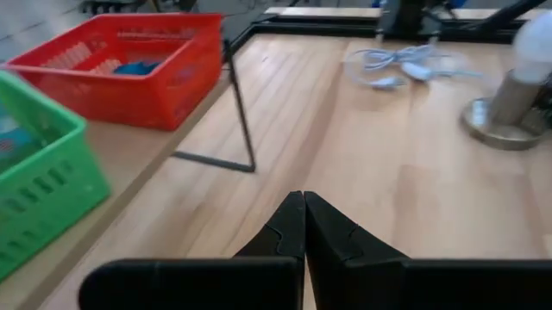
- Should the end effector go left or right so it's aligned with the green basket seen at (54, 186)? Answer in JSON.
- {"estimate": "left"}
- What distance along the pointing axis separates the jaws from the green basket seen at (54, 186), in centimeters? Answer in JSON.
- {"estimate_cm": 4.2}
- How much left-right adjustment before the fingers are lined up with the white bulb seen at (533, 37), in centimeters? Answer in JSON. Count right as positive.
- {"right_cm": 26.6}
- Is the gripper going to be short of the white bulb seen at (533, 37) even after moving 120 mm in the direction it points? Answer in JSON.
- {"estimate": true}
